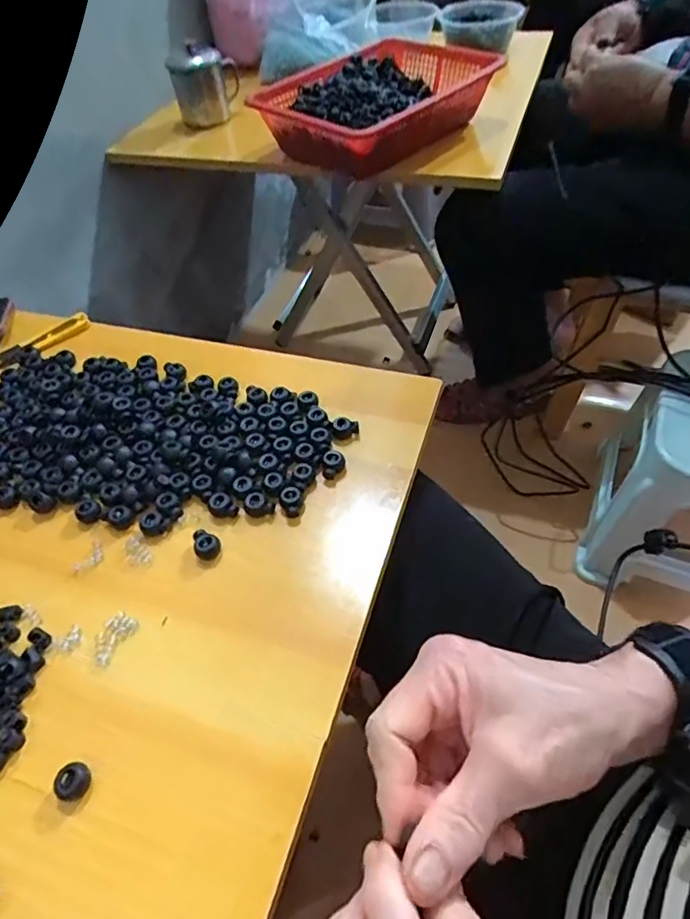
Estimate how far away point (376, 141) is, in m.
0.765
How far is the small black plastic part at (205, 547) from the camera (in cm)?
38.4
